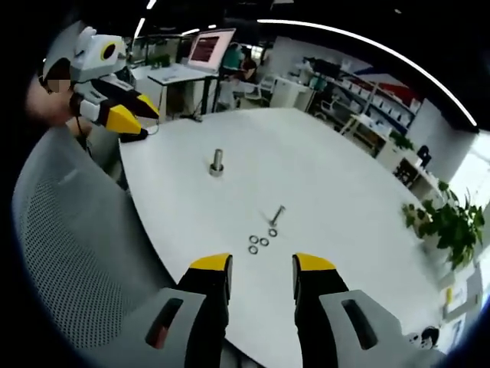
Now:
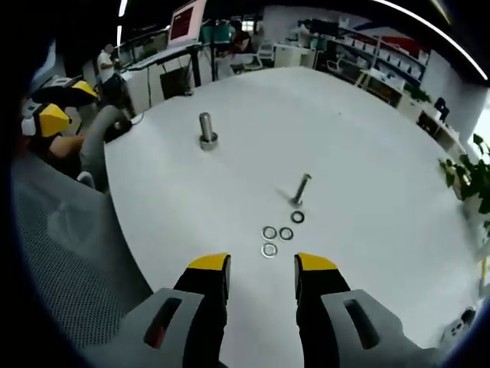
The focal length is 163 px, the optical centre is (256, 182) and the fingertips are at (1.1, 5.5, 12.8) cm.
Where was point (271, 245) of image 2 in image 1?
[255, 247]
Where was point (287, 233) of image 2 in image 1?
[265, 241]
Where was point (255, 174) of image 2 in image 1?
[247, 200]
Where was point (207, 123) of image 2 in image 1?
[219, 157]
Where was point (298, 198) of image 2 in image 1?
[274, 220]
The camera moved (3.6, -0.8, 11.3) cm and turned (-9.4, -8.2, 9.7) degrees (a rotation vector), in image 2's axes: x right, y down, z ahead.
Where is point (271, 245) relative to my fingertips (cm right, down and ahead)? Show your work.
In image 1: (255, 247)
Lens distortion: small
With the camera's turn undone = (255, 247) rotated by (9.4, 8.2, -9.7) degrees = (286, 216)
Shift in y = 216 − 245 = -29 px
Pixels from centre = 216 − 182 = 34 px
Depth = (focal length × move down − pixels from centre × move ahead) / shift = (163 × (-0.8) − 34 × 11.3) / (-29) = (-130.4 − 384.2) / (-29) = -514.6 / (-29) = 17.7 cm
Right of the camera ≈ 1.8 cm
Down from the camera ≈ 7.2 cm
From the fingertips = (right, down, depth) − fingertips = (1.8, 7.2, 17.7) − (1.1, 5.5, 12.8) = (0.7, 1.7, 4.9) cm
Is that point where the fingertips would close? no
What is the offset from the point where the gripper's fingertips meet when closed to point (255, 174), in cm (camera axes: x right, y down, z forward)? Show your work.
In image 1: (247, 200)
Lens distortion: small
With the camera's turn undone = (247, 200) rotated by (9.4, 8.2, -9.7) degrees = (271, 173)
Shift in x = 271 − 255 = 16 px
Pixels from centre = 271 − 256 = 15 px
Depth = (focal length × move right − pixels from centre × move ahead) / shift = (163 × 3.6 − 15 × 11.3) / 16 = (586.8 − 169.5) / 16 = 417.3 / 16 = 26.1 cm
Right of the camera = (x − centre x) × depth / focal length = (255 − 256) × 26.1 / 163 = -0.2 cm
Down from the camera = (y − centre y) × depth / focal length = (174 − 182) × 26.1 / 163 = -1.3 cm
From the fingertips = (right, down, depth) − fingertips = (-0.2, -1.3, 26.1) − (1.1, 5.5, 12.8) = (-1.3, -6.8, 13.3) cm
Is that point where the fingertips would close? no
